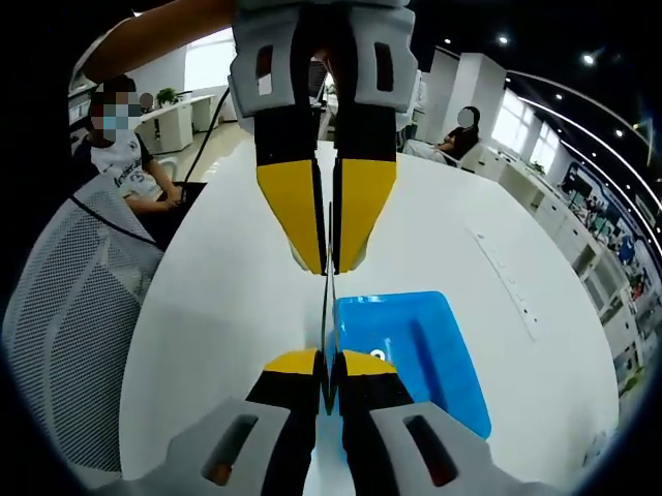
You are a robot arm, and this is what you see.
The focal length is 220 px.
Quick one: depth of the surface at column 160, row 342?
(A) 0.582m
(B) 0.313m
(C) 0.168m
(C) 0.168m
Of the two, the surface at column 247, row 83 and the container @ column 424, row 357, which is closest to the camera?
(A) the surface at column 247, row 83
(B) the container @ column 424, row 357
(A) the surface at column 247, row 83
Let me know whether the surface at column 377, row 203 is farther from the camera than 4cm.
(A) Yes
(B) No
(A) Yes
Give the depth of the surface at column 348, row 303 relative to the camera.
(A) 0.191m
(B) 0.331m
(A) 0.191m
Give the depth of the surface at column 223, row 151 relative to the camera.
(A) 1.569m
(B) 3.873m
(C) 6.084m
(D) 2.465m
(D) 2.465m
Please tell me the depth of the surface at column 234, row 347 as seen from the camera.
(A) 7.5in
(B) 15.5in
(A) 7.5in
